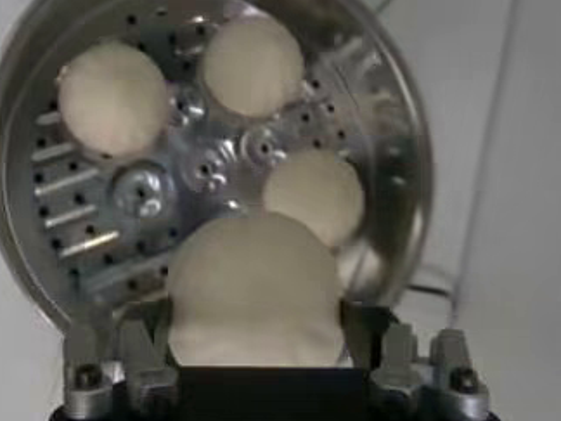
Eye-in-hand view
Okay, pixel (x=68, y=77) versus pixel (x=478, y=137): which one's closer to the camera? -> pixel (x=68, y=77)
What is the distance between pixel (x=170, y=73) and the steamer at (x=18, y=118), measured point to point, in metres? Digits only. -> 0.115
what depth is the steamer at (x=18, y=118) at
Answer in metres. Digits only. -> 0.366
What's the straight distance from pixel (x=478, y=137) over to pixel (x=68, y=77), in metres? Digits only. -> 0.508
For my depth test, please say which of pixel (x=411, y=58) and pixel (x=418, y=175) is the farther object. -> pixel (x=411, y=58)
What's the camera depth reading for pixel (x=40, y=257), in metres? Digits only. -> 0.362
